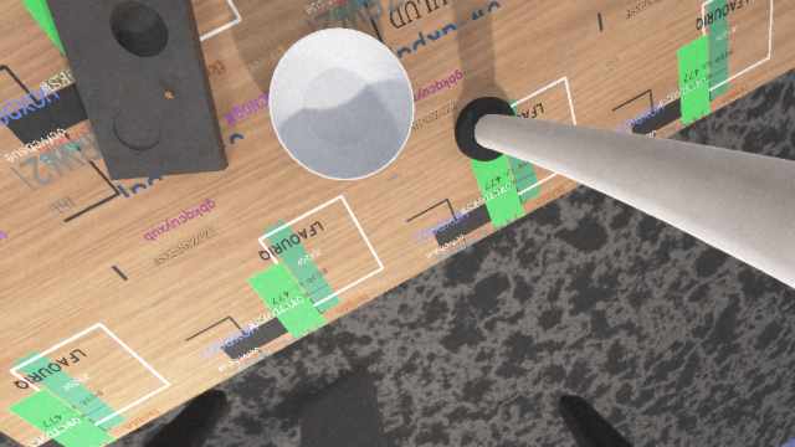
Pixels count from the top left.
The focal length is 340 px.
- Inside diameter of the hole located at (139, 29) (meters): 0.050
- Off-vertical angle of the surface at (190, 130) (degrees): 90
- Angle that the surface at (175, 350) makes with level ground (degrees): 0
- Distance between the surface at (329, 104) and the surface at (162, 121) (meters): 0.188
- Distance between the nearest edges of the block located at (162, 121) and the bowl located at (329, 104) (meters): 0.072
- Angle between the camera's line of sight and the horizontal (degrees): 65
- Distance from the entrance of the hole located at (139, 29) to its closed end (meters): 0.019
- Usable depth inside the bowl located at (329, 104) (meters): 0.065
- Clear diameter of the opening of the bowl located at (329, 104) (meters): 0.157
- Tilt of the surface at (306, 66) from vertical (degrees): 43
